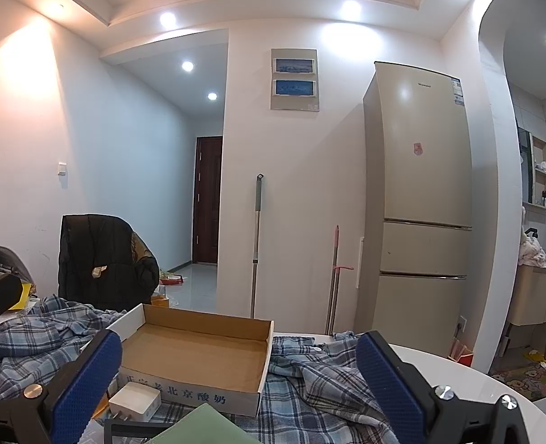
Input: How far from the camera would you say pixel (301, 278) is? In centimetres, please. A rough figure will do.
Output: 173
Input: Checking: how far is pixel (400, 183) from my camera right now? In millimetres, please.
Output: 1211
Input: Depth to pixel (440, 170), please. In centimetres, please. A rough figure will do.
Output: 117
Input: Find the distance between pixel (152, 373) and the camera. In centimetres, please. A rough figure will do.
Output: 30
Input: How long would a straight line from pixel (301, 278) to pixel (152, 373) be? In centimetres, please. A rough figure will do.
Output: 148
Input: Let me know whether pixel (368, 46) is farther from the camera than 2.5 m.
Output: no
